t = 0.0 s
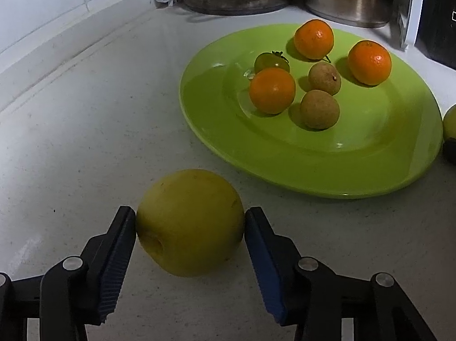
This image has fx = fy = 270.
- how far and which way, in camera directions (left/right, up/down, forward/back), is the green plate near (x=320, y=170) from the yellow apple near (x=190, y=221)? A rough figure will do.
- 73 mm right; 14 mm up; 39 mm forward.
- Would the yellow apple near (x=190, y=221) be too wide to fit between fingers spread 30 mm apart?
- Yes.
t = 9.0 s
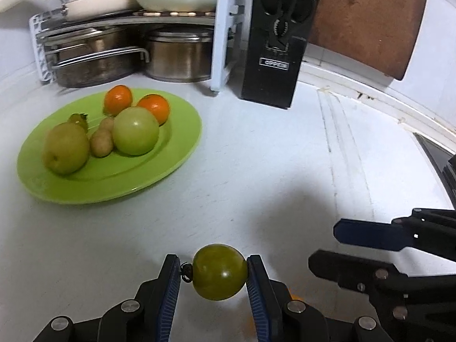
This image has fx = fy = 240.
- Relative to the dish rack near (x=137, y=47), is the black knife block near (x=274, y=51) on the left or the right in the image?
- Right.
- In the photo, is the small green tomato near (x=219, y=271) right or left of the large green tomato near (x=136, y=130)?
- Right.
